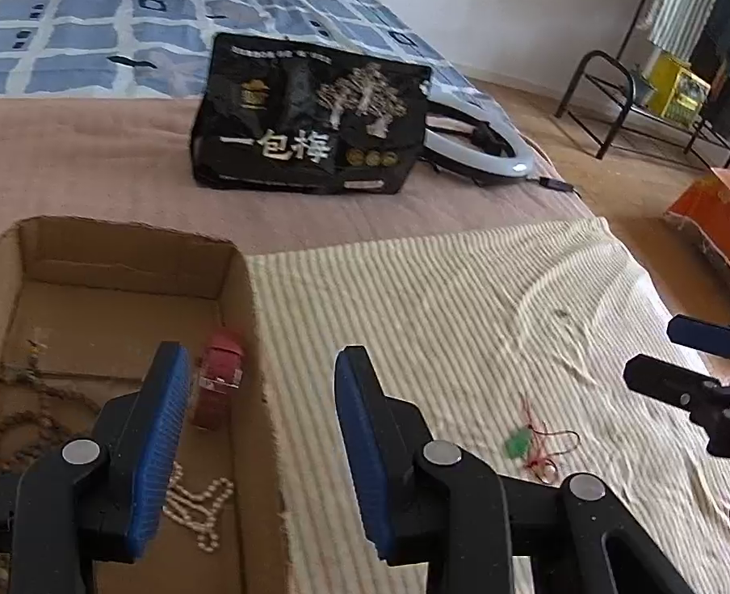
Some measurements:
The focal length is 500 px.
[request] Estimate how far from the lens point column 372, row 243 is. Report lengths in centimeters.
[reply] about 47.6 cm
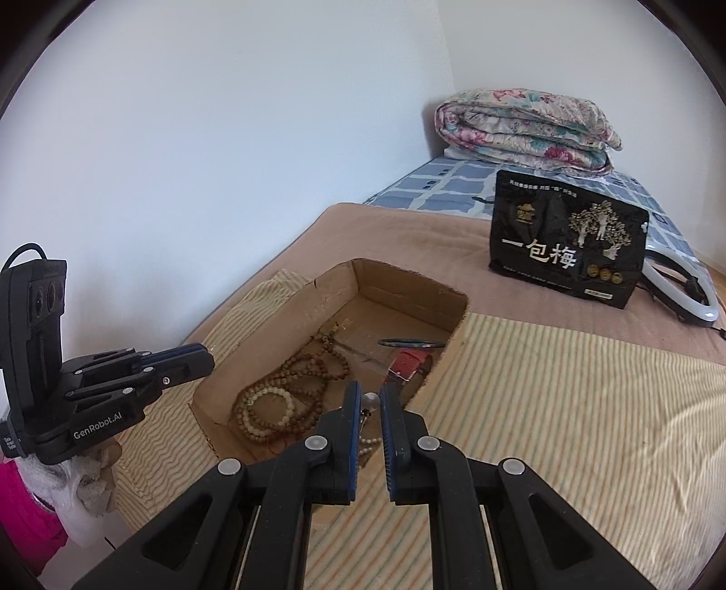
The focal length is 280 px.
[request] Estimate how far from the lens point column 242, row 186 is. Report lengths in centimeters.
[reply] about 42.7 cm
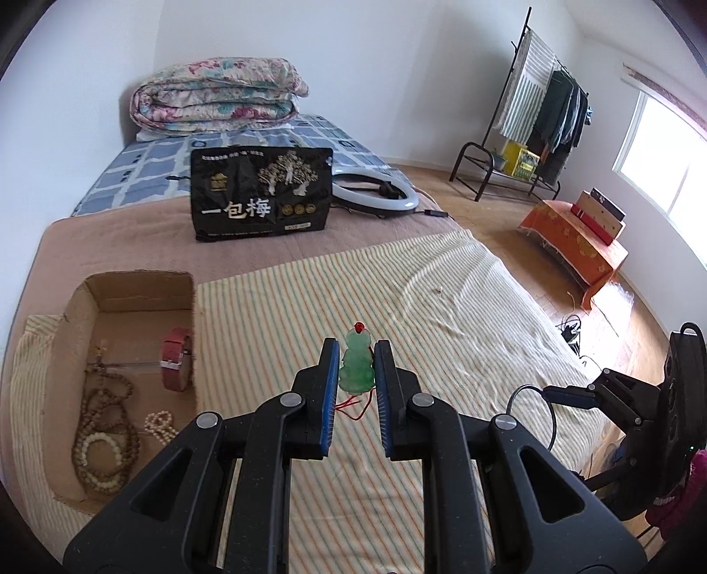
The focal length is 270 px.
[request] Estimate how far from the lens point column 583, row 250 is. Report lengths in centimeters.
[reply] about 120.0 cm
